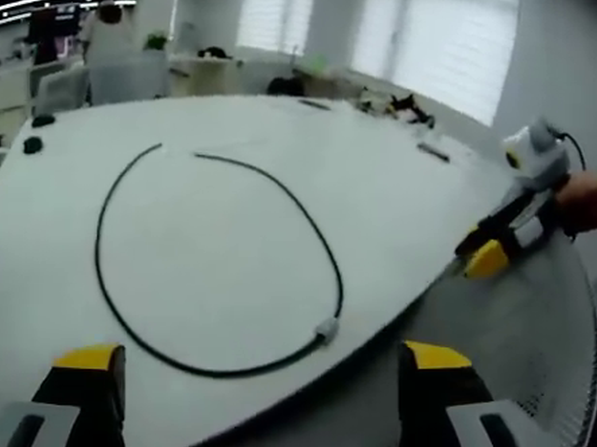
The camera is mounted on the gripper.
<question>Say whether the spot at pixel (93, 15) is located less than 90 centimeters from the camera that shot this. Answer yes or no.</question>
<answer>no</answer>
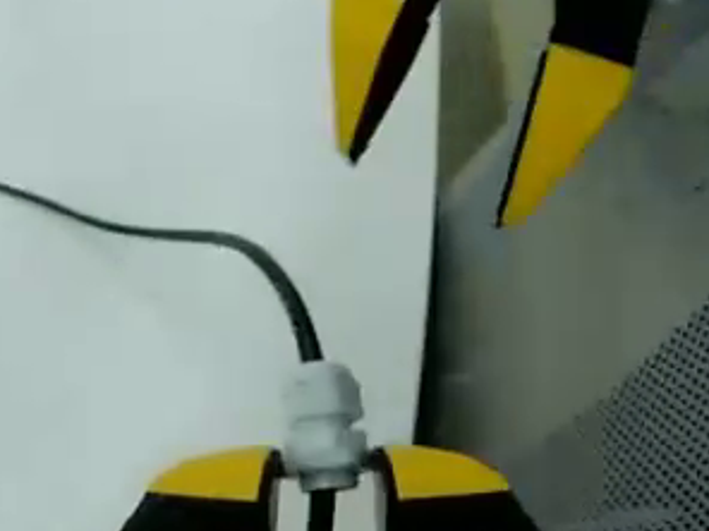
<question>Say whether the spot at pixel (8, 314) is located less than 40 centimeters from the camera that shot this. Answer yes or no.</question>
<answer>yes</answer>
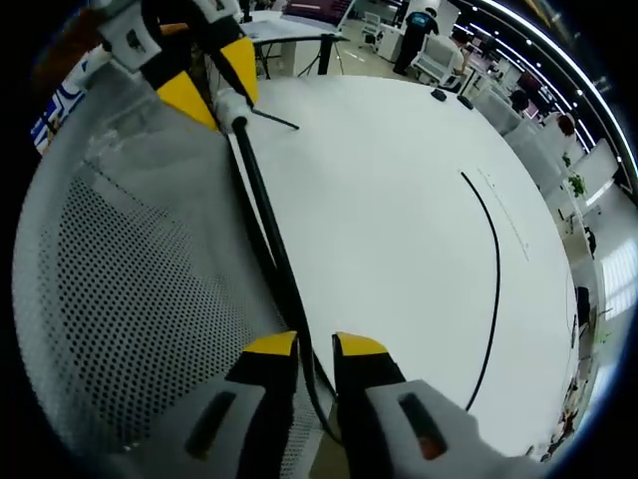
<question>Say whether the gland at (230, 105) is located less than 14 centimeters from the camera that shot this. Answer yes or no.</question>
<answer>yes</answer>
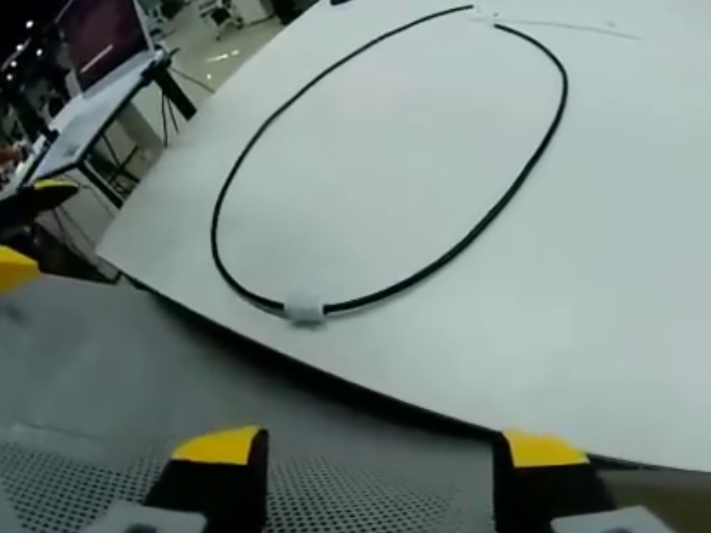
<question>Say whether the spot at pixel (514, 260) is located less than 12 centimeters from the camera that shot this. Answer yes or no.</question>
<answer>no</answer>
